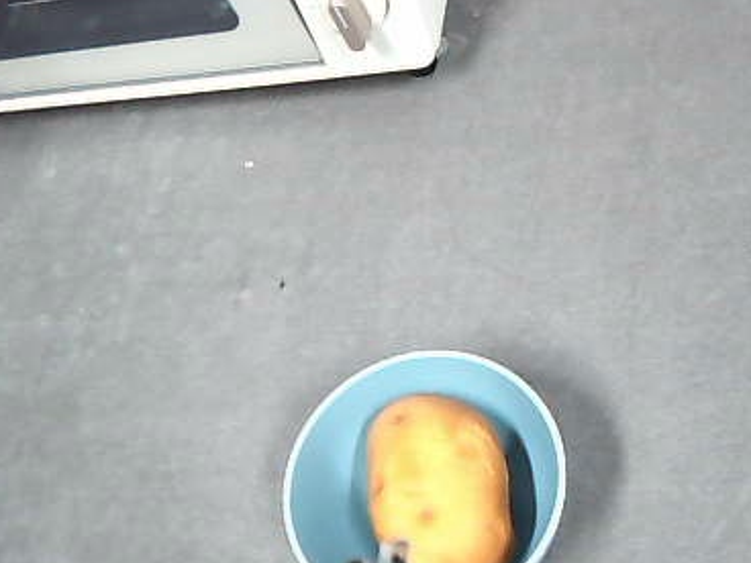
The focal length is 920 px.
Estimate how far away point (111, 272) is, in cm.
55.5
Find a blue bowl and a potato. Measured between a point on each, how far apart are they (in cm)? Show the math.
Blue bowl: pixel (323, 498), depth: about 41.5 cm
Potato: pixel (437, 466), depth: about 37.5 cm
Gap across the image: about 5.2 cm
Depth gap = 41.5 - 37.5 = 4.0 cm
Distance = sqrt(gap across the image^2 + depth gap^2) = sqrt(5.2^2 + 4.0^2) = 6.6 cm
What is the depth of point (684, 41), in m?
0.501
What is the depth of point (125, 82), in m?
0.568
